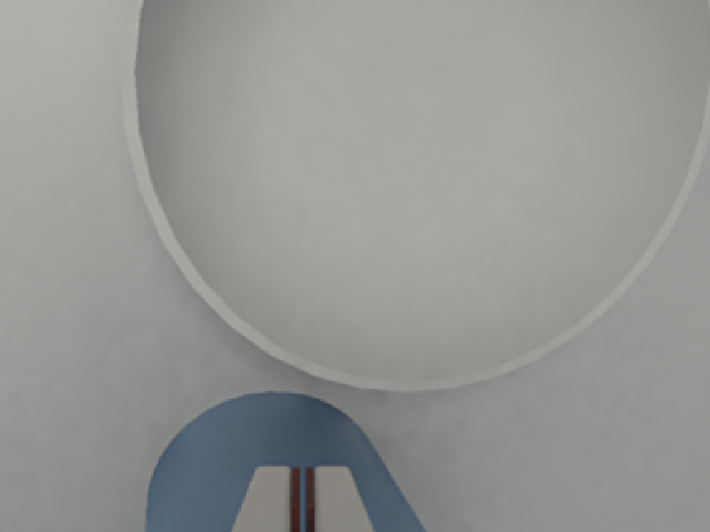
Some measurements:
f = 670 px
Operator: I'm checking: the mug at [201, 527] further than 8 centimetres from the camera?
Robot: yes
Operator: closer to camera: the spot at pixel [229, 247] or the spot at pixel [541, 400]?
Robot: Pretty sure it's the spot at pixel [229, 247].
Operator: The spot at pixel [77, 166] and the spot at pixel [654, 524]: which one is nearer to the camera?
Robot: Going with the spot at pixel [77, 166].
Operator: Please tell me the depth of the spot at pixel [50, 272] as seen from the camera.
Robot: The spot at pixel [50, 272] sits about 19.2 centimetres away.
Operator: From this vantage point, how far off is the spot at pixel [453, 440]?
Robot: Depth: 24.0 centimetres.
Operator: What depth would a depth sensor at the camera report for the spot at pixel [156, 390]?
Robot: It's roughly 20.8 centimetres from the lens.
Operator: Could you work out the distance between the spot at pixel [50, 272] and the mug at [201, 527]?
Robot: Roughly 8.9 centimetres in a straight line.
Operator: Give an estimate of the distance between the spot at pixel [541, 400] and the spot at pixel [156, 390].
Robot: It comes to 13.6 centimetres.
